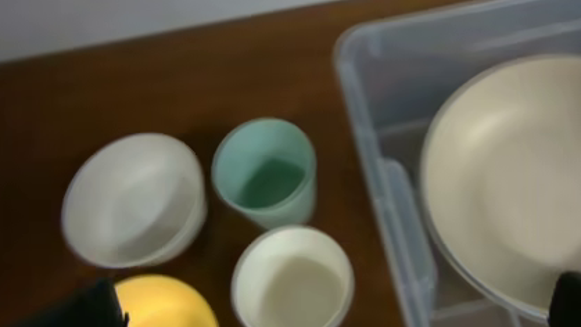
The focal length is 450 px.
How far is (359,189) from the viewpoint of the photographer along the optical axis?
0.417m

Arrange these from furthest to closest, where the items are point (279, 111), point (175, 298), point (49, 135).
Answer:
point (49, 135), point (279, 111), point (175, 298)

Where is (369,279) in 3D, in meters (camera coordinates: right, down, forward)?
(0.067, 0.097, 0.379)

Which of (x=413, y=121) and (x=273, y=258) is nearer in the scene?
(x=273, y=258)

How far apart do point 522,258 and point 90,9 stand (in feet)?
1.637

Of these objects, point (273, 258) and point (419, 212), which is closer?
point (273, 258)

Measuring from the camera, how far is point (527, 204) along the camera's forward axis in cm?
35.5

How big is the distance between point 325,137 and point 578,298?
37.0 centimetres

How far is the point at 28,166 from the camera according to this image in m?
0.493

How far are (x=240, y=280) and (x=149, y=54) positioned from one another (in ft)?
1.079

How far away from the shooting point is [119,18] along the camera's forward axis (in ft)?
1.735

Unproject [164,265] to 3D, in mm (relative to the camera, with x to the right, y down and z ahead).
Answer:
(-110, 90, 420)

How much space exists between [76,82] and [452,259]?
1.474 feet

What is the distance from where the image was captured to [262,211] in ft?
1.086

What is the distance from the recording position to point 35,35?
1.770 ft

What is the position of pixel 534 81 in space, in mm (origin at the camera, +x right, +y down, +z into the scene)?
(204, -69, 352)

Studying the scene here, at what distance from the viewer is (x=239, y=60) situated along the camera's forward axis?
511mm

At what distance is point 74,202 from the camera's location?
0.408 meters

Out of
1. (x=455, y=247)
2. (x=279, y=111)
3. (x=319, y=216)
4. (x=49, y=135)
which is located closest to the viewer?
(x=455, y=247)

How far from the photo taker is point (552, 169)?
365mm

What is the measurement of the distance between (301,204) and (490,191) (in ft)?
0.525

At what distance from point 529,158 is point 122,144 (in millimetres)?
363
